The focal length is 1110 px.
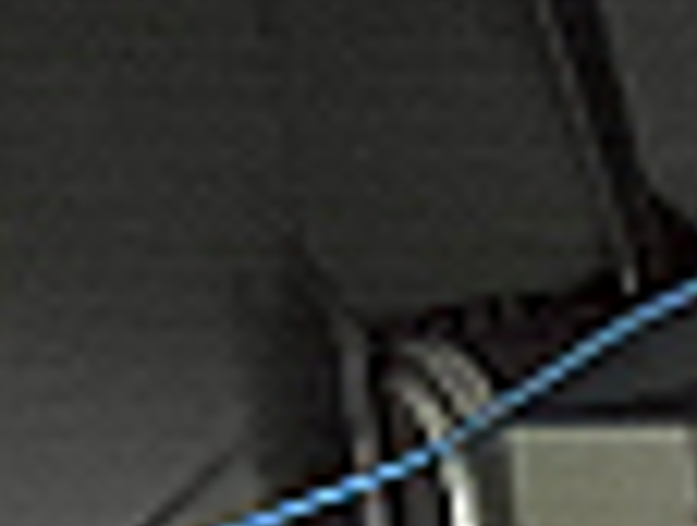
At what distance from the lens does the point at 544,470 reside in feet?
1.175

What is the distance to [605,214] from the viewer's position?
1.871 feet

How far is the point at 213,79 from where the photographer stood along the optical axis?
0.474 metres

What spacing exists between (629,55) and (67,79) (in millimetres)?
285

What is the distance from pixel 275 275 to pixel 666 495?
198mm

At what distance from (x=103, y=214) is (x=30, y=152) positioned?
0.124 ft

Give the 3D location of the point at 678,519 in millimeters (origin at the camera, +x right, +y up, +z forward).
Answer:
(94, -73, 316)

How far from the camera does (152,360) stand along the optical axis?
445mm

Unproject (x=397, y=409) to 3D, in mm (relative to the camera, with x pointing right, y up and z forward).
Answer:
(19, -55, 420)

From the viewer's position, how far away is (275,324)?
45.8 cm

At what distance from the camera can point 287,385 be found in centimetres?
45.2

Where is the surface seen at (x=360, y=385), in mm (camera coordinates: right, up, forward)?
(5, -46, 426)

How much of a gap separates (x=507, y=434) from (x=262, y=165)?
16.8 cm

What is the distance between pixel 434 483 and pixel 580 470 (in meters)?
0.074

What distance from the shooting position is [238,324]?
0.455 m

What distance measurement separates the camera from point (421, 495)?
1.351 ft

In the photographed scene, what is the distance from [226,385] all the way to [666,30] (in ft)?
1.005

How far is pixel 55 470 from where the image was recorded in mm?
430
